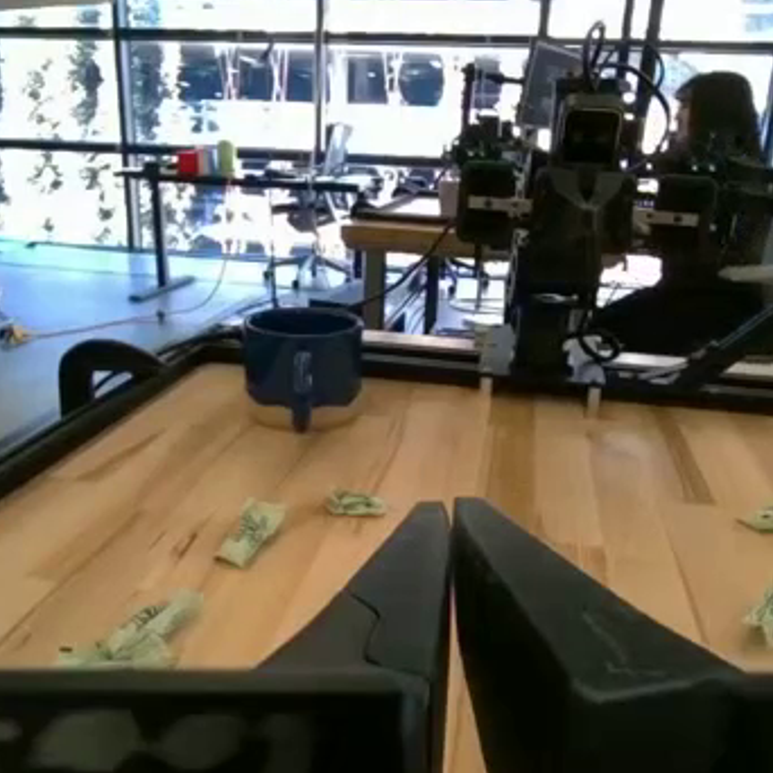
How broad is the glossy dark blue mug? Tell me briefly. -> About 3.9 in.
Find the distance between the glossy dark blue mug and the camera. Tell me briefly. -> I'd say 23.5 in.
